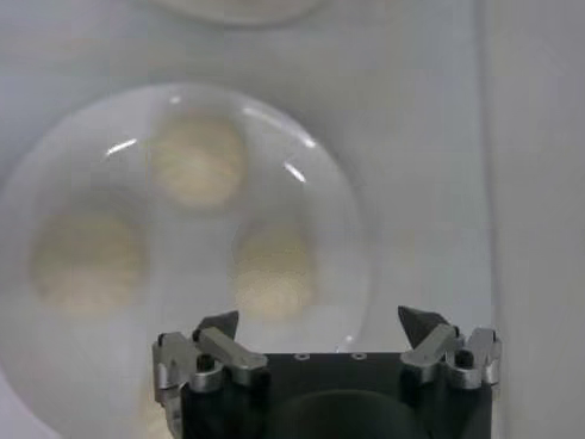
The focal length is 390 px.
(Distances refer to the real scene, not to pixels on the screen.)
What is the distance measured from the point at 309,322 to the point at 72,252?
215mm

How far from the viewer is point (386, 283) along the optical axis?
414 mm

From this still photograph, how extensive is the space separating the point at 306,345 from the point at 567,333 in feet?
0.95

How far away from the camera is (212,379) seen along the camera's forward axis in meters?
0.14

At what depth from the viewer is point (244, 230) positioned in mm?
365

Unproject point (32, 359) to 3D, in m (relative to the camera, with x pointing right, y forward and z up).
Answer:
(-0.202, 0.305, -0.109)

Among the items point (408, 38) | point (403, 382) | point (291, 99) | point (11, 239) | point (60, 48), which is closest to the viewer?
point (403, 382)

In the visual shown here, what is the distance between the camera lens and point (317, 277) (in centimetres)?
38.3

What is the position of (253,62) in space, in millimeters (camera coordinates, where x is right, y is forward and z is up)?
(-38, 386, 152)

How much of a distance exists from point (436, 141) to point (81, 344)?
40.8 centimetres

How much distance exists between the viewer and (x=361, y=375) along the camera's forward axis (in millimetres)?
149

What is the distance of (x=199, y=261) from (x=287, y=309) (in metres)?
0.09

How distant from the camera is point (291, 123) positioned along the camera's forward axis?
1.221 feet

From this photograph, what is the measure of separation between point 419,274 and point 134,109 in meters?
0.33

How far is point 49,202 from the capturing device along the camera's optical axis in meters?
0.31

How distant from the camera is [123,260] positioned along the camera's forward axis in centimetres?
33.2

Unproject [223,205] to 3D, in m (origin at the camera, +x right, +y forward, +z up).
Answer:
(-0.063, 0.360, 0.012)

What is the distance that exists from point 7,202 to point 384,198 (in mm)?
336

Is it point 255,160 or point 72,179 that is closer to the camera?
point 72,179

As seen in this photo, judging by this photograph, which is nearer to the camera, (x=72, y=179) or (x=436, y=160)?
(x=72, y=179)

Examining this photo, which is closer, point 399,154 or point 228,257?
point 228,257

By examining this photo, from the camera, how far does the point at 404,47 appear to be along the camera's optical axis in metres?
0.44

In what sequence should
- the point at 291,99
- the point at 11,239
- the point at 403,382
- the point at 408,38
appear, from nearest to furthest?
the point at 403,382 < the point at 11,239 < the point at 291,99 < the point at 408,38
